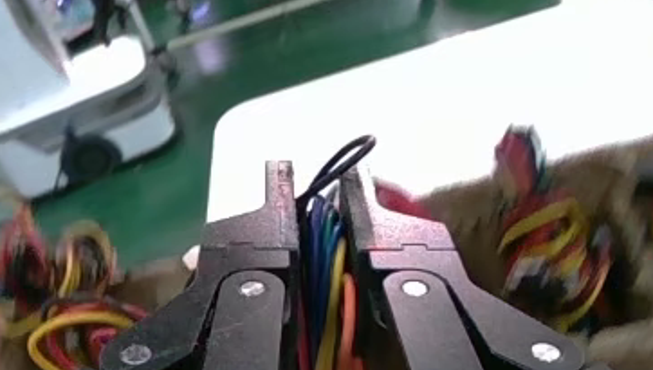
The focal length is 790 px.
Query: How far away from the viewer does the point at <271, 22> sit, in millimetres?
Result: About 3399 millimetres
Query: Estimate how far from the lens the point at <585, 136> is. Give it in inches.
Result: About 31.6 inches
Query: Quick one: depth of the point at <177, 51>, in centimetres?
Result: About 343.5 centimetres
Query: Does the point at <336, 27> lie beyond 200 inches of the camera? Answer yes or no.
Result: No
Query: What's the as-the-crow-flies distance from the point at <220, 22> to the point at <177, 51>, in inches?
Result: About 10.6 inches
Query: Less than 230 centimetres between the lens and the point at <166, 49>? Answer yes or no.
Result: No
